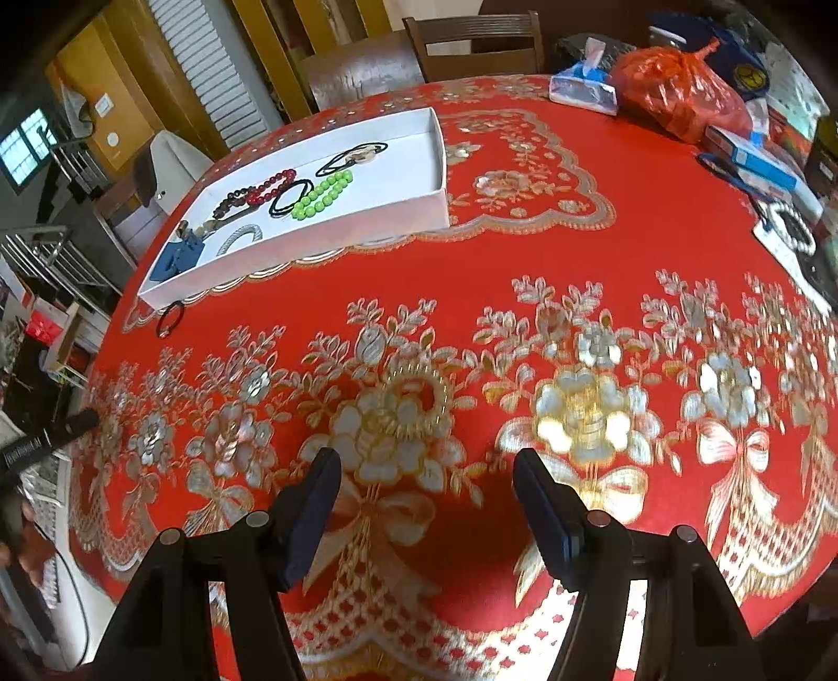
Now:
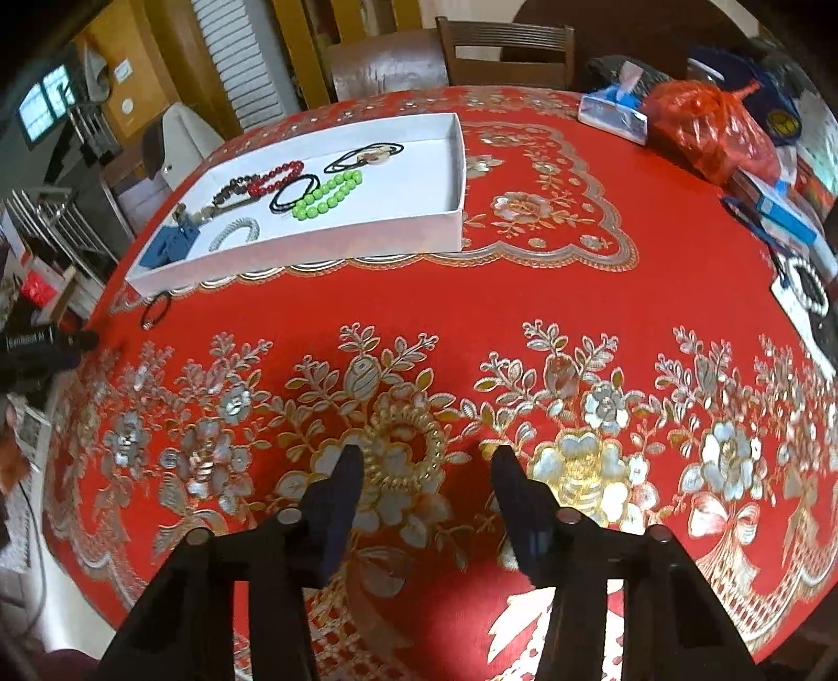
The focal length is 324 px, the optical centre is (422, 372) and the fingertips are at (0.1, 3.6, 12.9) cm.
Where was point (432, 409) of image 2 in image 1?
[437, 363]
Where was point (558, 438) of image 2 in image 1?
[556, 375]
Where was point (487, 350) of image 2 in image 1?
[481, 307]
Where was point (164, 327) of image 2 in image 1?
[180, 331]
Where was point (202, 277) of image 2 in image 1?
[213, 283]
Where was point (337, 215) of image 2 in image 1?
[333, 210]
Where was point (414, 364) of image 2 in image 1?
[416, 326]
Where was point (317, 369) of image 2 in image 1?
[329, 342]
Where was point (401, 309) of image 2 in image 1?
[400, 283]
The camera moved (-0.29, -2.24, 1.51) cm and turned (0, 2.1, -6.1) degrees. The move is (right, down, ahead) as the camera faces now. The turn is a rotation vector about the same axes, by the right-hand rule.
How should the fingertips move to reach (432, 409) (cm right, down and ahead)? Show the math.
Same point in image 1: (437, 363)
Lens distortion: small
Corrected for the turn = (437, 363) rotated by (0, -2.1, 6.1) degrees = (426, 364)
Disparity in y = 364 - 409 = -45 px
Pixels from centre = 364 - 372 = -8 px
Depth = (focal length · move down - pixels from centre · move ahead) / disparity = (324 · (-2.24) - (-8) · 1.51) / (-45) = (-725.76 - (-12.08)) / (-45) = -713.68 / (-45) = 15.9 cm
Right of the camera = (x - centre x) · depth / focal length = (432 - 422) · 15.9 / 324 = 0.5 cm
Down from the camera = (y - centre y) · depth / focal length = (409 - 372) · 15.9 / 324 = 1.8 cm
From the fingertips = (right, down, depth) - fingertips = (0.5, 1.8, 15.9) - (0.1, 3.6, 12.9) = (0.4, -1.8, 3.0) cm
If I closed now, would that point be between the fingertips? no
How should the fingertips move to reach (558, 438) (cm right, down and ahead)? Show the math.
Same point in image 1: (556, 375)
Lens distortion: too large to triangulate
Depth by eye ≈ 14.2 cm
Right of the camera ≈ 6.5 cm
Down from the camera ≈ 3.1 cm
From the fingertips = (right, down, depth) - fingertips = (6.5, 3.1, 14.2) - (0.1, 3.6, 12.9) = (6.4, -0.5, 1.3) cm
If I closed now, would that point be between the fingertips? no
